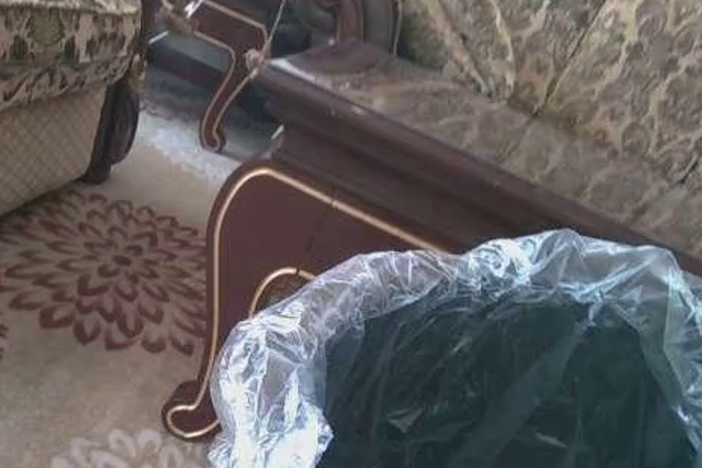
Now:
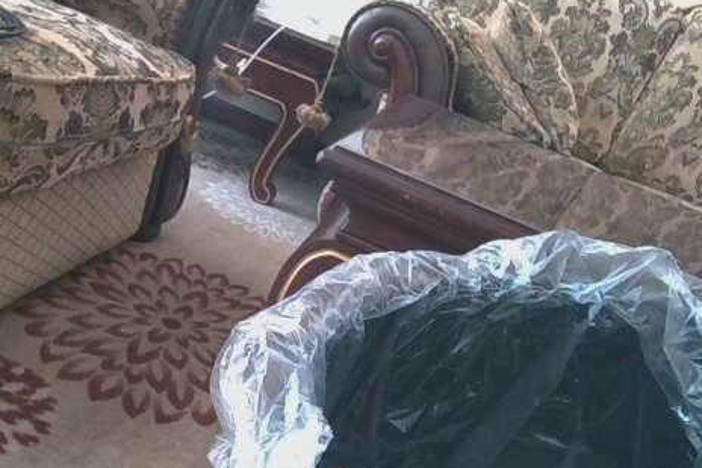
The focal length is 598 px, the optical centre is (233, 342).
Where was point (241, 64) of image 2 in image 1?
[189, 7]
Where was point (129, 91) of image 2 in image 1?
[74, 20]
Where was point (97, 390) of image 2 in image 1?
[48, 319]
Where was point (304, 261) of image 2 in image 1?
[240, 182]
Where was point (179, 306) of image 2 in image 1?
[129, 245]
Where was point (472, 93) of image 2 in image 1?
[416, 41]
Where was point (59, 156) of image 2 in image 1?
[5, 82]
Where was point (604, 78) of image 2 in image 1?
[541, 32]
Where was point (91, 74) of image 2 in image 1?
out of view
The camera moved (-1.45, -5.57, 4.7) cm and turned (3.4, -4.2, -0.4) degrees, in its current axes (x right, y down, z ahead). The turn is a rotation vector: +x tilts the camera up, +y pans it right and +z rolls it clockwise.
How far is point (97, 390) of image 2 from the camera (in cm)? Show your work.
In image 1: (48, 319)
Lens distortion: small
With the camera's turn undone = (48, 319) rotated by (-3.4, 4.2, 0.4) degrees = (95, 354)
Parallax in y = 354 - 390 = -36 px
Pixels from centre = 354 - 342 = 12 px
Depth = (focal length * move down - pixels from centre * move ahead) / parallax = (598 * (-5.57) - 12 * 4.7) / (-36) = (-3330.86 - 56.4) / (-36) = -3387.26 / (-36) = 94.1 cm
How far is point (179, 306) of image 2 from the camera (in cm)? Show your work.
In image 1: (129, 245)
Lens distortion: small
With the camera's turn undone = (129, 245) rotated by (-3.4, 4.2, 0.4) degrees = (175, 281)
Parallax in y = 281 - 306 = -25 px
Pixels from centre = 281 - 342 = -61 px
Depth = (focal length * move down - pixels from centre * move ahead) / parallax = (598 * (-5.57) - (-61) * 4.7) / (-25) = (-3330.86 - (-286.7)) / (-25) = -3044.16 / (-25) = 121.8 cm
